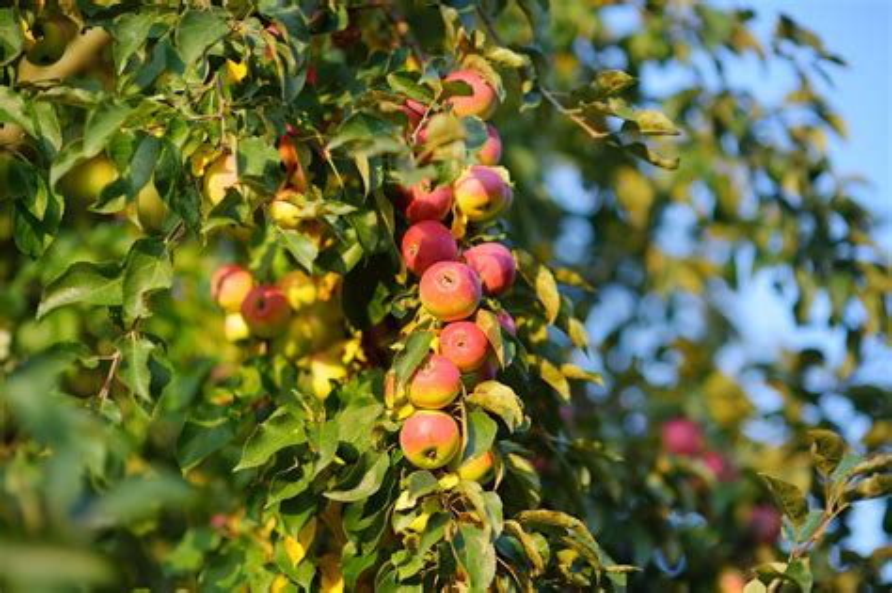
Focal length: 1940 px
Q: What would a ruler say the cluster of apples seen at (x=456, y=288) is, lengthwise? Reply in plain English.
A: The longest visible dimension of the cluster of apples seen at (x=456, y=288) is 1.2 feet.
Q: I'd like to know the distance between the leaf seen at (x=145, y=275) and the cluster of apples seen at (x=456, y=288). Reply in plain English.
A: A straight line from the leaf seen at (x=145, y=275) to the cluster of apples seen at (x=456, y=288) would be 0.9 feet long.
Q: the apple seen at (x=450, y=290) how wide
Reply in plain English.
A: Measured across, the apple seen at (x=450, y=290) comes to 0.2 feet.
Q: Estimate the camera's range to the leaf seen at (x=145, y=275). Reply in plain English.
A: In camera coordinates, the leaf seen at (x=145, y=275) has a depth of 5.8 feet.
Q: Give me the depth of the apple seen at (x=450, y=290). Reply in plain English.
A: Seen from the camera, the apple seen at (x=450, y=290) lies at a depth of 5.7 feet.
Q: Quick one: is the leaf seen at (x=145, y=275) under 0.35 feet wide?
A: Yes
